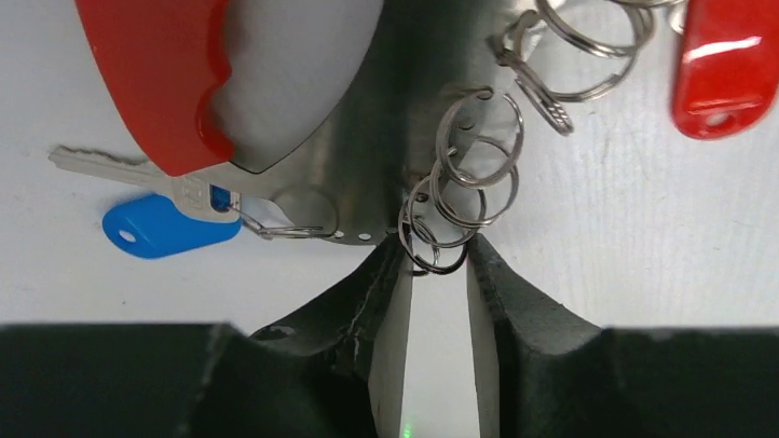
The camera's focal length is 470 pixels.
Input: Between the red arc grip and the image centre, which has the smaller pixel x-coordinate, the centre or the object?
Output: the object
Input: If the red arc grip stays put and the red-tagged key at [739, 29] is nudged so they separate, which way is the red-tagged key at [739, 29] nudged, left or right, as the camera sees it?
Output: right
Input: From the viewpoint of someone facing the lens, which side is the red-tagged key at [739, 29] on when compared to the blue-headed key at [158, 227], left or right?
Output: left
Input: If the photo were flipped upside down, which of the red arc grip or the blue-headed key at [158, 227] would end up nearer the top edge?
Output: the blue-headed key
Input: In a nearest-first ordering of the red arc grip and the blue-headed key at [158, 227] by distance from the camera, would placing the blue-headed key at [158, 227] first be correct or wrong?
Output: wrong
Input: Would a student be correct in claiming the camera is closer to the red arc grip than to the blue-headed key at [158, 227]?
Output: yes
